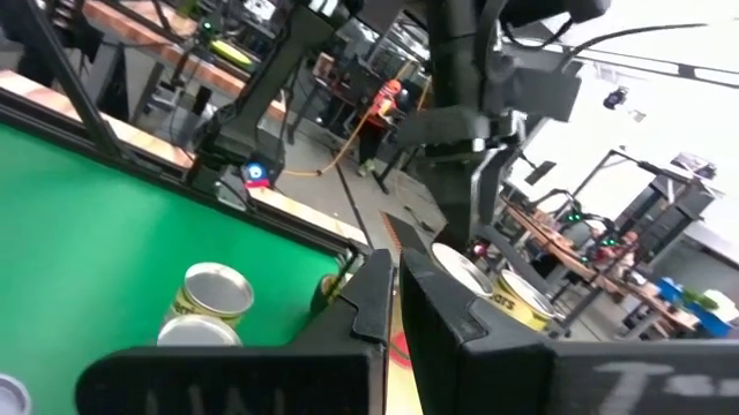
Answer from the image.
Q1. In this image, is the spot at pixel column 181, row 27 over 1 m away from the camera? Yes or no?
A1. Yes

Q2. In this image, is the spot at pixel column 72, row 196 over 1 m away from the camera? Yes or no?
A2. No

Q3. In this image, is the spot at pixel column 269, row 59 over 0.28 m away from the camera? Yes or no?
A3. Yes

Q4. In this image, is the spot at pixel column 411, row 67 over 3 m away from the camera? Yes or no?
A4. Yes

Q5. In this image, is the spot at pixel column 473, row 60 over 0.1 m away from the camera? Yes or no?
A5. Yes

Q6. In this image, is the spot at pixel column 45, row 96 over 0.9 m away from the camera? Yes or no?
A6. No

